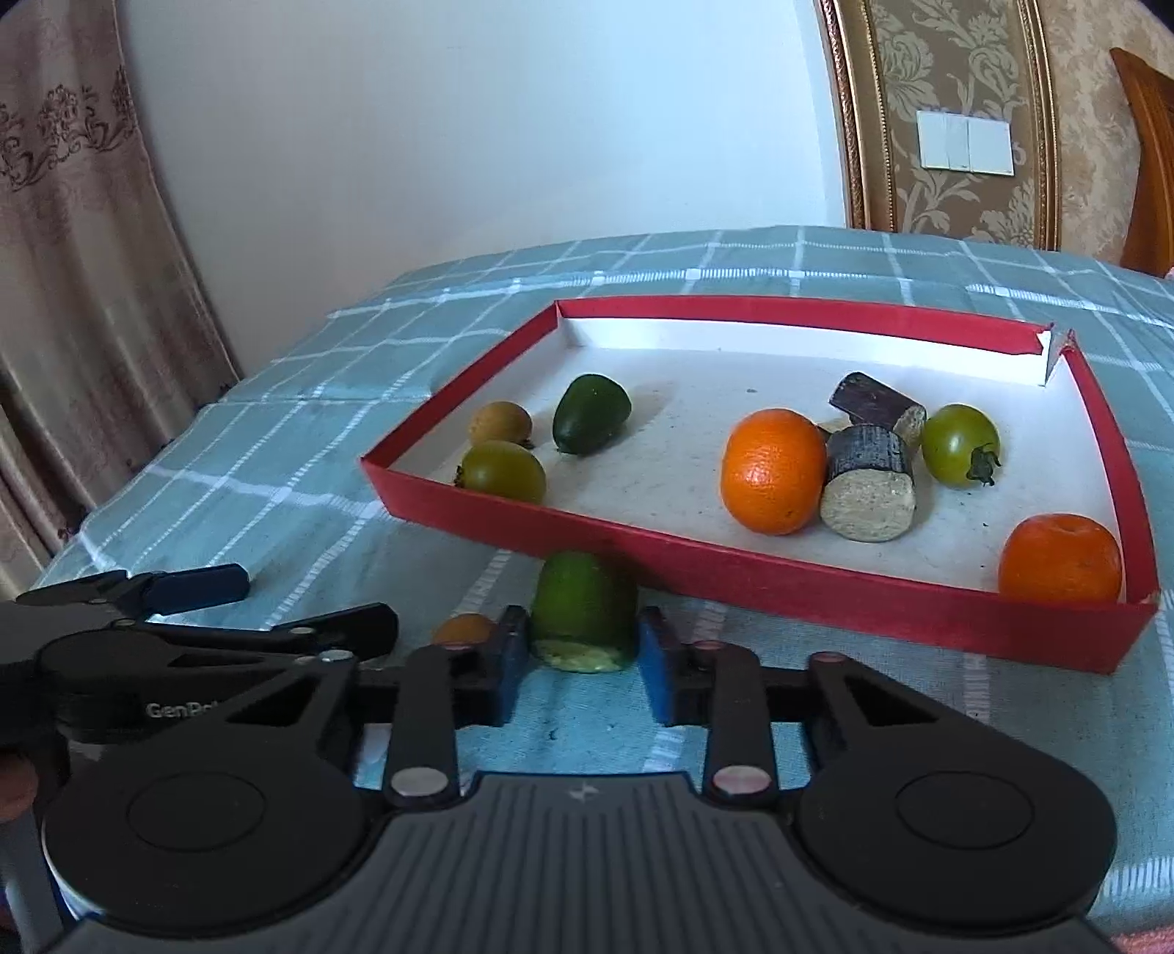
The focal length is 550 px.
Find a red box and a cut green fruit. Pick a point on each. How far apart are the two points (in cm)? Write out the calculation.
Red box: pixel (968, 617), depth ≈ 12.3 cm
Cut green fruit: pixel (585, 604), depth ≈ 15.7 cm
Gap in the image plane ≈ 10.7 cm
Depth gap = 15.7 − 12.3 = 3.4 cm
Total distance = √(gap in the image plane² + depth gap²) = √(10.7² + 3.4²) = 11.2 cm
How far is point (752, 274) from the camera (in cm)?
41.9
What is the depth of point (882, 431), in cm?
17.5
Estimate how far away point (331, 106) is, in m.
0.703
